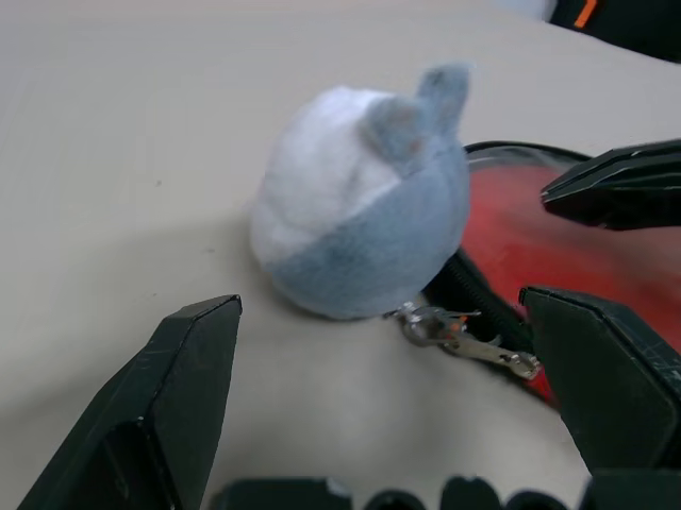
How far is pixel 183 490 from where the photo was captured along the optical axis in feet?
0.217

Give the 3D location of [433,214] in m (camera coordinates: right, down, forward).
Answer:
(0.028, -0.013, 0.126)

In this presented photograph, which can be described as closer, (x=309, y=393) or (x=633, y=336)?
(x=633, y=336)

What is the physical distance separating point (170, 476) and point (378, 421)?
7.7 centimetres

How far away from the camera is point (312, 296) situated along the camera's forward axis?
13.5cm

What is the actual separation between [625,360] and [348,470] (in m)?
0.077

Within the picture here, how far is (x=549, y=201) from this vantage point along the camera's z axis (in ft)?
0.527

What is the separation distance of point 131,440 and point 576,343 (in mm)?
80

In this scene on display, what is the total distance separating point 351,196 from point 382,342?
0.196 ft

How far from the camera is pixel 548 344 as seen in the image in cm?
9.3

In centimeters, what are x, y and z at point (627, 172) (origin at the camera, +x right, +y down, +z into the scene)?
(10.3, -3.0, 14.8)

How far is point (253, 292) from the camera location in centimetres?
15.9

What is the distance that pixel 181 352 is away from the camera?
71 mm

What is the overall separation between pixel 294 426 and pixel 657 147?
16.1 centimetres

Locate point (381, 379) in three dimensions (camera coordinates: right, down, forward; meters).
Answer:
(0.014, 0.041, 0.139)

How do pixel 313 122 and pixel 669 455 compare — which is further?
pixel 313 122

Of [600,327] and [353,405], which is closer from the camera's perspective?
[600,327]

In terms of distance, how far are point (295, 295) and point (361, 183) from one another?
45 mm

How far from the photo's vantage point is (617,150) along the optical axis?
16.2 cm

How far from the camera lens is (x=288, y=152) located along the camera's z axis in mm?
128

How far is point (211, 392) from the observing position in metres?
0.082
